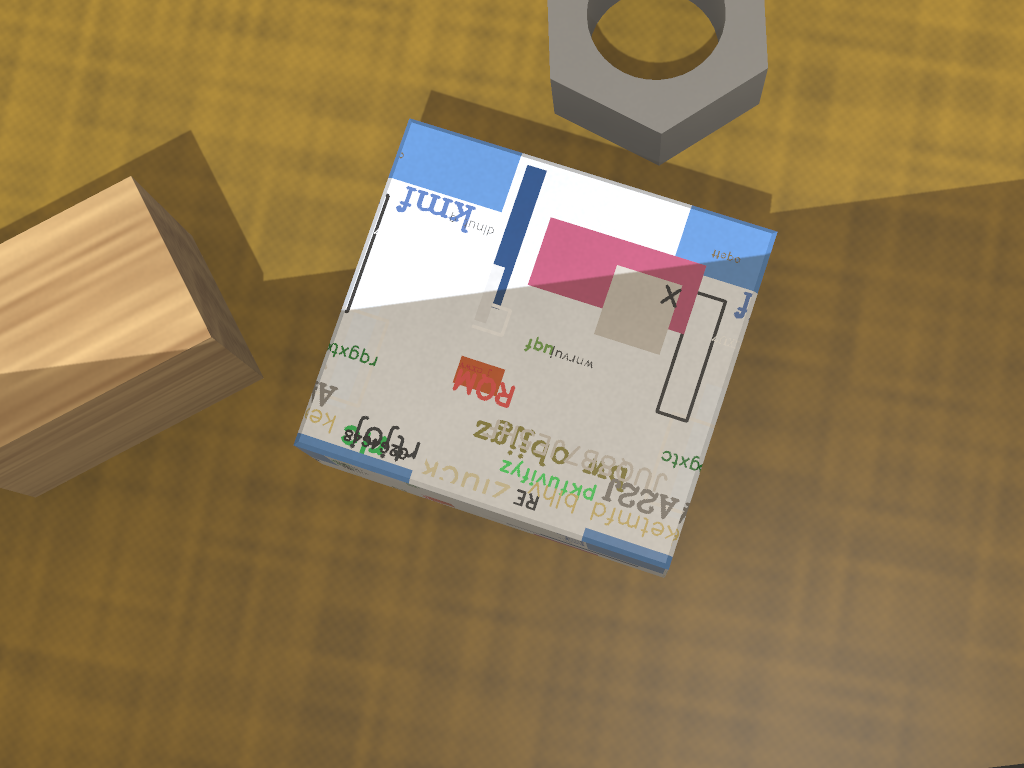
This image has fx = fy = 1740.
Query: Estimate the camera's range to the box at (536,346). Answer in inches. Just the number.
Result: 11.5
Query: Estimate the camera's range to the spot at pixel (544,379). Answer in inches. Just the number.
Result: 11.4
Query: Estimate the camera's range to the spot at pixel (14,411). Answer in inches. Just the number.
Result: 11.1
